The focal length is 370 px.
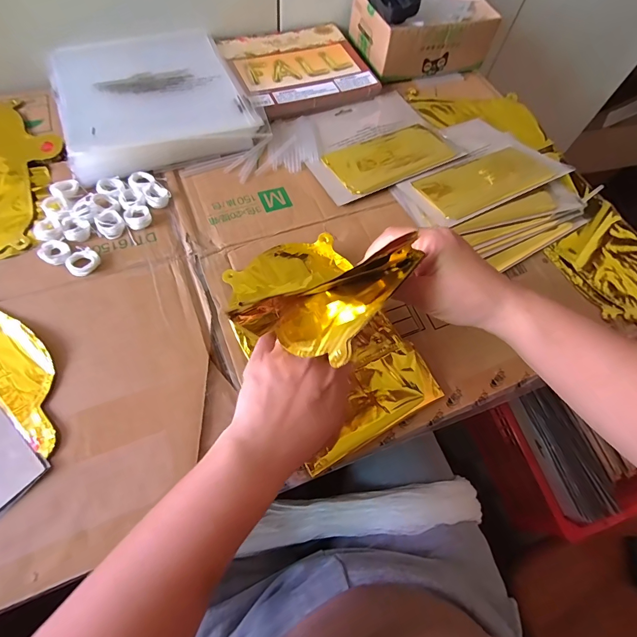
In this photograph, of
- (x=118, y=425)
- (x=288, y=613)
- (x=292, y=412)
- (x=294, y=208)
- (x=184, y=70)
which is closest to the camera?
(x=292, y=412)

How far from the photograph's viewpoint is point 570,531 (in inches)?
21.50

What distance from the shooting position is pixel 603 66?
103.4cm

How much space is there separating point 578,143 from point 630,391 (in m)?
1.786

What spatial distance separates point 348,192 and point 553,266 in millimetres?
254

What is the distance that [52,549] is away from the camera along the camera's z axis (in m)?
0.276

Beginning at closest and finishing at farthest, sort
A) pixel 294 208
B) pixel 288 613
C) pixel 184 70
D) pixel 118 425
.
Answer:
pixel 118 425
pixel 288 613
pixel 294 208
pixel 184 70

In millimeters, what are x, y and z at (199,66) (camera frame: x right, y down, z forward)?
(-163, -347, 502)

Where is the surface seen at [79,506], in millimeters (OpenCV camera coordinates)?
(-187, 147, 286)

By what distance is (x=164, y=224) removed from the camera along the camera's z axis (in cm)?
40.8

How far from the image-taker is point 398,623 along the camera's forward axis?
0.334 m

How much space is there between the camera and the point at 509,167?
45.8 cm

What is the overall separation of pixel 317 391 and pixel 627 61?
136.3cm

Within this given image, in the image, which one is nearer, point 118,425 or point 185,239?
point 118,425

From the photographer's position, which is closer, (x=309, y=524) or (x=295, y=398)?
(x=295, y=398)

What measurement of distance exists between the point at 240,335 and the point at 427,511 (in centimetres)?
32.9

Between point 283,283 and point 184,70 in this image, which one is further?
point 184,70

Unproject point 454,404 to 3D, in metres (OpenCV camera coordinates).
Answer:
(0.130, 0.082, 0.351)

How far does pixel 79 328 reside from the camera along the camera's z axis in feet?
1.133

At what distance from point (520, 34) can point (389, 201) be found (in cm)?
99.4

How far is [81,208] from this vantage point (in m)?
0.397

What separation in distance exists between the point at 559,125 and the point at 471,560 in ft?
4.270

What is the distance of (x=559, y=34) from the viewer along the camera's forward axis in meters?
1.002
